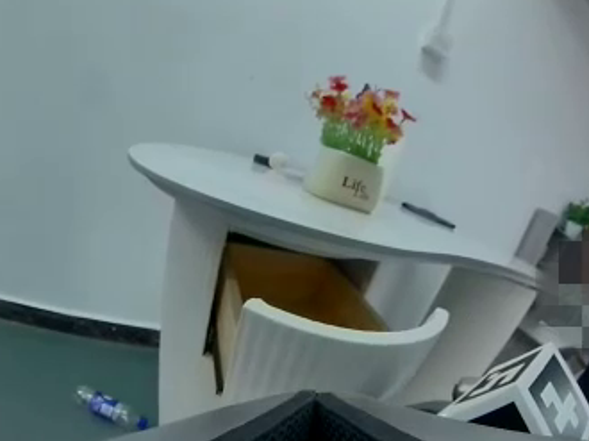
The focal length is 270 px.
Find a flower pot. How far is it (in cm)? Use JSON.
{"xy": [340, 177], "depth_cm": 38.8}
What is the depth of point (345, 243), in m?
0.243
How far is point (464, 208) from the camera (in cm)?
102.6
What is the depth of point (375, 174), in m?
0.402
